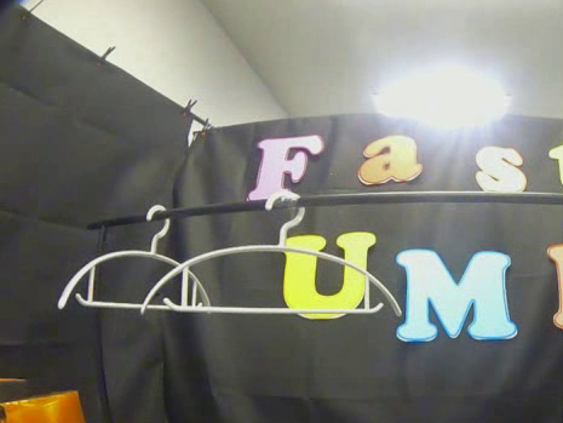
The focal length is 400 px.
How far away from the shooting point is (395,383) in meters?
0.94

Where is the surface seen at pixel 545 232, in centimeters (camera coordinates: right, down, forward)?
(78.9, 4.5, 97.6)

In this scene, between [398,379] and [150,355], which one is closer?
[398,379]

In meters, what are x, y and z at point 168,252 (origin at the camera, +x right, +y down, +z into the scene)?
(-0.457, 0.151, 1.502)

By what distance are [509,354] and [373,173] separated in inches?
32.54

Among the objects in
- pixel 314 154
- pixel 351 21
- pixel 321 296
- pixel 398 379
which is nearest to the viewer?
pixel 398 379

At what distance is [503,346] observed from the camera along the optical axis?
2.884 feet

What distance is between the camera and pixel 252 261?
1.35 meters

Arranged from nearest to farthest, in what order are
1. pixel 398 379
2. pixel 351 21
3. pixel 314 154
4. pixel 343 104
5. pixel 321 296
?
pixel 398 379
pixel 321 296
pixel 314 154
pixel 351 21
pixel 343 104

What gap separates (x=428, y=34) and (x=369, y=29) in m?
0.40

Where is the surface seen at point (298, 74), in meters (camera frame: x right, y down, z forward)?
(0.020, -1.243, 3.020)

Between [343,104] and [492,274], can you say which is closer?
[492,274]

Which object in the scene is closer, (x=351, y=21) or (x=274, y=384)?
(x=274, y=384)

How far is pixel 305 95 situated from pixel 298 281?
245.6cm

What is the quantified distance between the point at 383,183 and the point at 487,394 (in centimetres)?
85.3

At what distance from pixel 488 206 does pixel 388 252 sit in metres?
0.37

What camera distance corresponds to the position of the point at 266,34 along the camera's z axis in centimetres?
261.5

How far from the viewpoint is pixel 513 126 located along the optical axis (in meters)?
1.24

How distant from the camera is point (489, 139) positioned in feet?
4.08

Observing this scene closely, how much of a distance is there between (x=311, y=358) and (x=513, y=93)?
2.83 metres

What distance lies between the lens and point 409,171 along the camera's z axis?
129.3 cm

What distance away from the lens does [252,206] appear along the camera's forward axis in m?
0.61

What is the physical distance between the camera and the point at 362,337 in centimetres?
103.4
